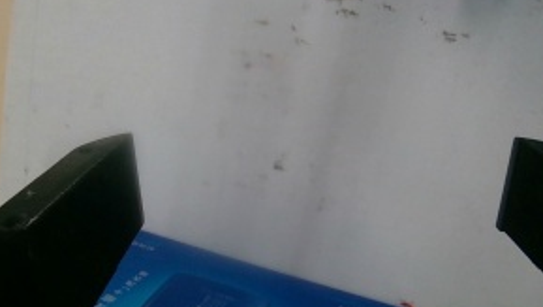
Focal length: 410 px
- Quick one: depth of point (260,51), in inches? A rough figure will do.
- About 11 in from the camera.
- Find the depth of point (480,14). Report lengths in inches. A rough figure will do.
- 10 in from the camera.
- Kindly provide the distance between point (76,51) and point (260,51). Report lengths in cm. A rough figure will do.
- About 15 cm.
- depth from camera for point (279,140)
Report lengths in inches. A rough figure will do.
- Depth: 12 in.
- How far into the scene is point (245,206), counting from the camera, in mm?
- It's about 307 mm away.
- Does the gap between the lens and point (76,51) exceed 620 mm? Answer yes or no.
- No.
